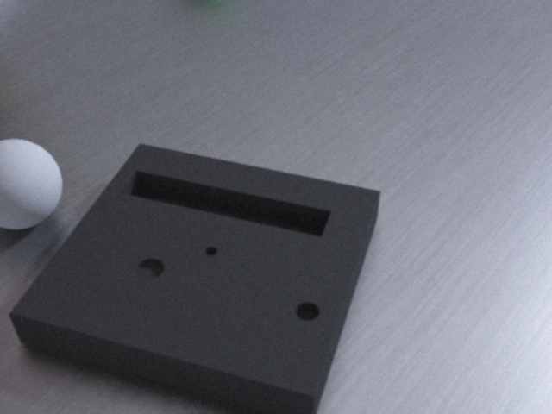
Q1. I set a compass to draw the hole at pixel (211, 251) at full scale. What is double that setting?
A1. 0.6 cm

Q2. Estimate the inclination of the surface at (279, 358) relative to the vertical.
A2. 90°

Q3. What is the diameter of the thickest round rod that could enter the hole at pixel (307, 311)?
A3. 1.0 cm

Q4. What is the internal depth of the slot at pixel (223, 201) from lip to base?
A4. 1.5 cm

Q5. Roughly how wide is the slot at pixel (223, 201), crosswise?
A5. 1.8 cm

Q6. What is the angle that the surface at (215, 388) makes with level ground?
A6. 90°

